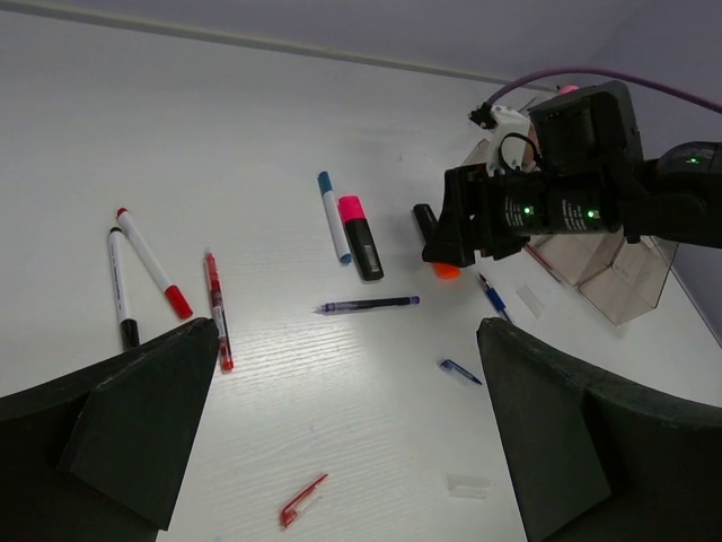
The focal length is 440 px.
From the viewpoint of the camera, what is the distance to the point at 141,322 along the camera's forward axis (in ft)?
1.220

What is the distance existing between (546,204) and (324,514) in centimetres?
32.0

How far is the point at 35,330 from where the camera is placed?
13.32 inches

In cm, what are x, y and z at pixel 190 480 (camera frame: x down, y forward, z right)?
(15.3, 33.1, -13.2)

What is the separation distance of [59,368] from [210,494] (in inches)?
5.88

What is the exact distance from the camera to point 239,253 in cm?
44.0

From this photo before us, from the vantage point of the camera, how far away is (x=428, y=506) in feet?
1.281

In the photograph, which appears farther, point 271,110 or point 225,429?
point 271,110

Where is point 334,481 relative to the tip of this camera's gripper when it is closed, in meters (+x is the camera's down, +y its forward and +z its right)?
(0.156, 0.222, -0.019)

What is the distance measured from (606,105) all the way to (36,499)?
1.251 feet

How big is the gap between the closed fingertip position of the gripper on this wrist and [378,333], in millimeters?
311

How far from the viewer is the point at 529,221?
403 mm

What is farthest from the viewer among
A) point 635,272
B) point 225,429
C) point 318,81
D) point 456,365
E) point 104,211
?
point 635,272

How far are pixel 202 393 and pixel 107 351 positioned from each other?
0.868 ft

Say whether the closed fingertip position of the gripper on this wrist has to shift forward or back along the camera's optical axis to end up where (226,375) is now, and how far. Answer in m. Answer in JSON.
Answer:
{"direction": "forward", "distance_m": 0.229}

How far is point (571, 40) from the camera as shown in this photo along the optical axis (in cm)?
83.2

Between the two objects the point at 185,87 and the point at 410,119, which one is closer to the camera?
the point at 185,87

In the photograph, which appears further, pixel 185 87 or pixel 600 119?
pixel 185 87

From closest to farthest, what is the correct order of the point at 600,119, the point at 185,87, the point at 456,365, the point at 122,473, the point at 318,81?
the point at 122,473 → the point at 600,119 → the point at 456,365 → the point at 185,87 → the point at 318,81

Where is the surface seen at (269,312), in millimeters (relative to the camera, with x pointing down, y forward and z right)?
(33, 421, -91)

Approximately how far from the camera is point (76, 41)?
49.0cm

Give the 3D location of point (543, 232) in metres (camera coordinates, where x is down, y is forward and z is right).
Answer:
(-0.042, 0.405, 0.165)

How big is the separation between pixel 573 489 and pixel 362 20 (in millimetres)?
730

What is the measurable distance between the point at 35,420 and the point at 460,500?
407 millimetres

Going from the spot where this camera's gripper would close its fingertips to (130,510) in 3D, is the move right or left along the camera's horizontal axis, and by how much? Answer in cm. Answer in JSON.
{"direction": "left", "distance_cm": 4.5}

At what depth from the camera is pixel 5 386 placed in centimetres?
31.5

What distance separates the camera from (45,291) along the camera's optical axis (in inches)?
13.92
